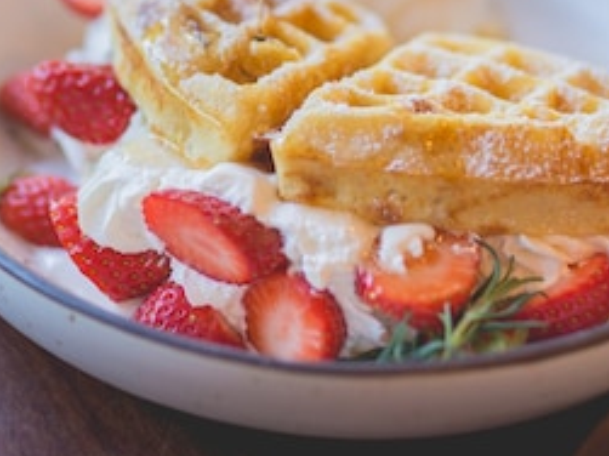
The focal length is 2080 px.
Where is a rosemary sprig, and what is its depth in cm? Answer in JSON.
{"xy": [471, 318], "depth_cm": 46.1}
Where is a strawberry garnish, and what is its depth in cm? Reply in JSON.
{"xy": [214, 236], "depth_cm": 47.6}
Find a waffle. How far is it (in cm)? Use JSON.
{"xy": [498, 141], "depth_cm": 48.4}
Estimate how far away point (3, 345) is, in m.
0.495
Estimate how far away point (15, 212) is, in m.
0.517
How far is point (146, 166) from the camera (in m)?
0.504
